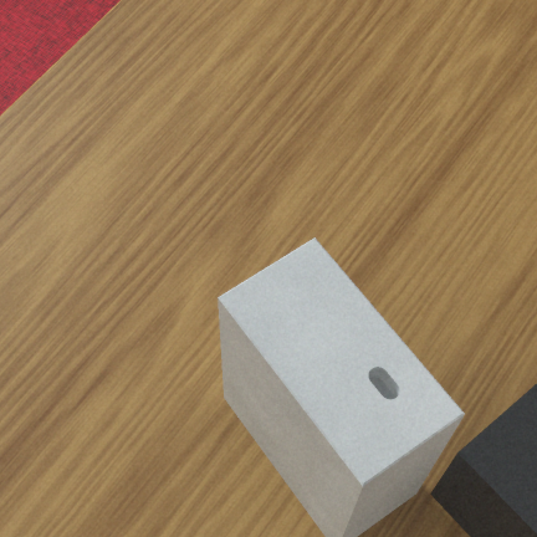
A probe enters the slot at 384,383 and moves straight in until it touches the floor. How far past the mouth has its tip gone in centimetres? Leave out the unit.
0.7

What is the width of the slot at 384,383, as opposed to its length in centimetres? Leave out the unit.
0.5

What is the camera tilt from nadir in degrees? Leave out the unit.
29

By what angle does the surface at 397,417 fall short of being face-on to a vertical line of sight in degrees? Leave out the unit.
0

